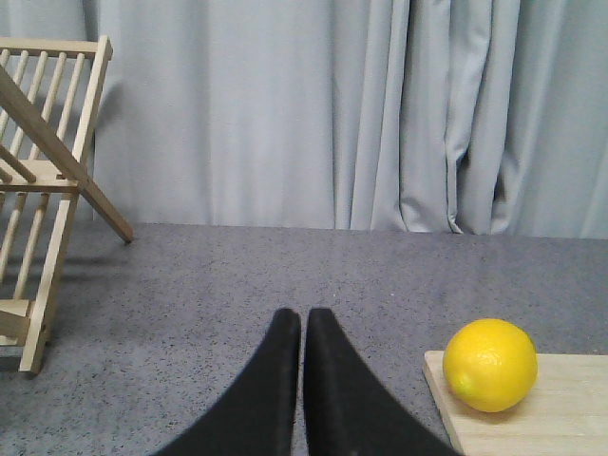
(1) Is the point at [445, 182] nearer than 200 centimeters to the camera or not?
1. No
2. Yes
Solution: 2
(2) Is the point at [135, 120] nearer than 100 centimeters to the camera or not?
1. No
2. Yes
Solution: 2
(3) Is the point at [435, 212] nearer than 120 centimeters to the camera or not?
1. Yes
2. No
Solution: 1
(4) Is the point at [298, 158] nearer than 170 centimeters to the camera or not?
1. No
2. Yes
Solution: 2
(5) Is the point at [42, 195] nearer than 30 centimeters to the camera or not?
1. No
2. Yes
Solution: 1
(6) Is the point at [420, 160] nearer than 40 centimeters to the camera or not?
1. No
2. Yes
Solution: 1
